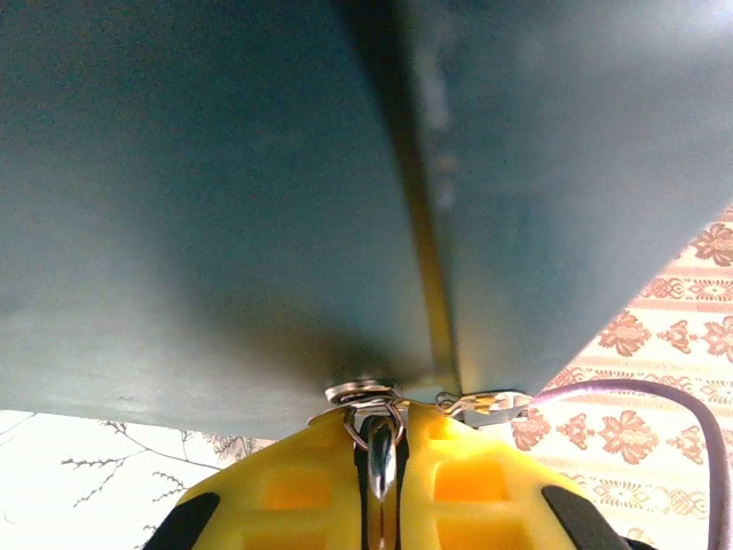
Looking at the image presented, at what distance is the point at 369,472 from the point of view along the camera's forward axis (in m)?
0.071

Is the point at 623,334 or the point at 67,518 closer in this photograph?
the point at 67,518

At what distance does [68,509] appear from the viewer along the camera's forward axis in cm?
10.3

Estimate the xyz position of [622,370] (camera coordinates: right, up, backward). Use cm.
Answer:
(35.0, -13.2, -61.4)

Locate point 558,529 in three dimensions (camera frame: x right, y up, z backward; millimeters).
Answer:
(23, -31, -54)

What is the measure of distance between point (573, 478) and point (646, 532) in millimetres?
97

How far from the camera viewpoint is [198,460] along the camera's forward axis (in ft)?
0.497

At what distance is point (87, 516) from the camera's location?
10.8 cm

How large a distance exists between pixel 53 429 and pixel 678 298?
0.739 m

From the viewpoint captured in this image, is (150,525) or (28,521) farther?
(150,525)

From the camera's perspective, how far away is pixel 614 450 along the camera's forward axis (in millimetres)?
582

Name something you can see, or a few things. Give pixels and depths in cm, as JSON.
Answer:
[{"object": "flat silvery disc", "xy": [360, 393], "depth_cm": 8.4}]

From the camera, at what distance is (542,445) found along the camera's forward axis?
23.69 inches

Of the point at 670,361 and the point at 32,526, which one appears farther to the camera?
the point at 670,361

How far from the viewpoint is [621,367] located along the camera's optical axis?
0.616m

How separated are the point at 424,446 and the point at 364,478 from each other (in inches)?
0.53

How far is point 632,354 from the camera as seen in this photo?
618 mm
